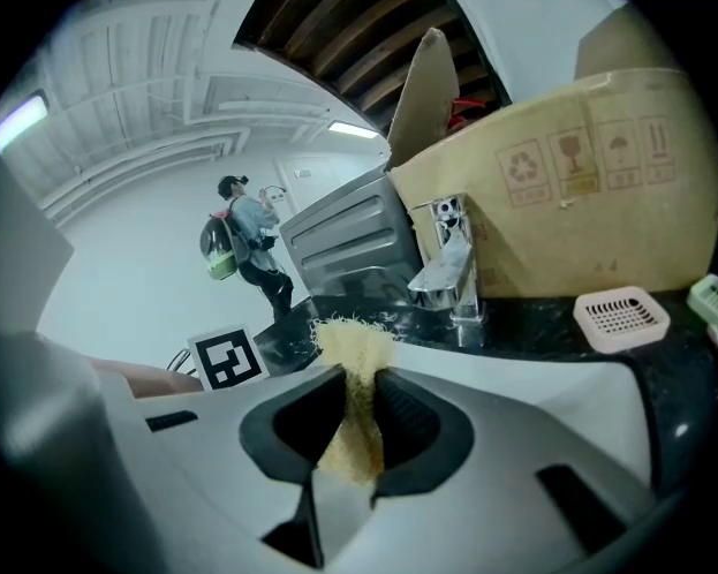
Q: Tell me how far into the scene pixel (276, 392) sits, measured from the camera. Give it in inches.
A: 2.7
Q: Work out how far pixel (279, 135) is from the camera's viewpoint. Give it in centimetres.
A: 186.3
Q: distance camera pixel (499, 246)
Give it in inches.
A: 7.8
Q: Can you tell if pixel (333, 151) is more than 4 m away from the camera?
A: no
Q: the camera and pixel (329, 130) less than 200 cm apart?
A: no
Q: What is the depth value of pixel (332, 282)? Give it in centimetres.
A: 65.6
